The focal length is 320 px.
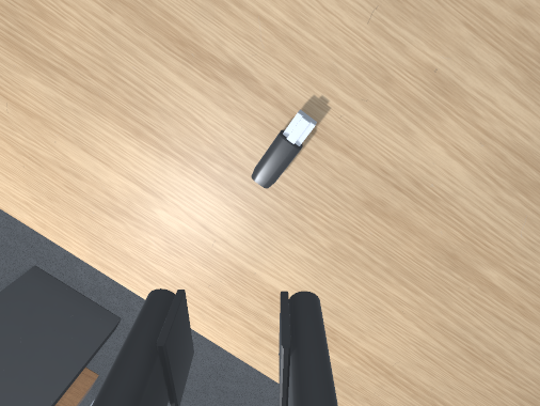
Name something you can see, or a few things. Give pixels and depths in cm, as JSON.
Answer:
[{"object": "plug", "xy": [283, 150], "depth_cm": 17.6}]

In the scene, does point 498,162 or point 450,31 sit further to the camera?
point 498,162

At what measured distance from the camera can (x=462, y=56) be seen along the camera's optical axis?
14.4 centimetres

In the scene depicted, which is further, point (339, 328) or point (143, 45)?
point (339, 328)

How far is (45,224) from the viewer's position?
28.3 cm

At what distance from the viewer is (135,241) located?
26.4 centimetres

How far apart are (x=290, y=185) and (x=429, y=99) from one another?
0.088 metres

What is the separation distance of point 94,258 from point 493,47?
32.1 cm

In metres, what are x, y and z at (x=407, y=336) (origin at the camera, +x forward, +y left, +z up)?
(0.238, -0.103, -0.100)

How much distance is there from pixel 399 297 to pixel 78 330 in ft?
5.131

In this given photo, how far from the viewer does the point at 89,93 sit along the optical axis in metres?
0.204

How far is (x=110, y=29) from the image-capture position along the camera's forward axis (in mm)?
180

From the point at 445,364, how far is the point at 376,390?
0.227ft

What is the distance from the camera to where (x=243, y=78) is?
6.86 inches

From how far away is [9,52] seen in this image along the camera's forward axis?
204 mm

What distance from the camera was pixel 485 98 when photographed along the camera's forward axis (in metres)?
0.150

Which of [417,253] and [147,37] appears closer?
[147,37]

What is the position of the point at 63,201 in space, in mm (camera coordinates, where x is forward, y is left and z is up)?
(261, 170, 1)
